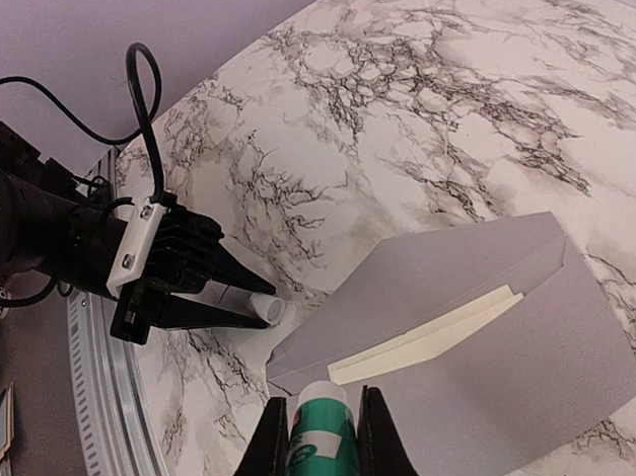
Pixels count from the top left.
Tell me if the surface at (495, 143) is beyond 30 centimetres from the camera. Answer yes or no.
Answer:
no
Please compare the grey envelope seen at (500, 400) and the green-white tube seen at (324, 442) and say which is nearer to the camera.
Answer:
green-white tube
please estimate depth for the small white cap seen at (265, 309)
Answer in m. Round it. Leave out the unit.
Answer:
0.24
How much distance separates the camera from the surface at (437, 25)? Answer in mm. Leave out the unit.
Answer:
352
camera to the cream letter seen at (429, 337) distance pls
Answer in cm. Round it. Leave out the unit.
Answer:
20
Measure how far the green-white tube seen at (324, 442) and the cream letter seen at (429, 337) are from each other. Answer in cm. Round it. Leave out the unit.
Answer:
15
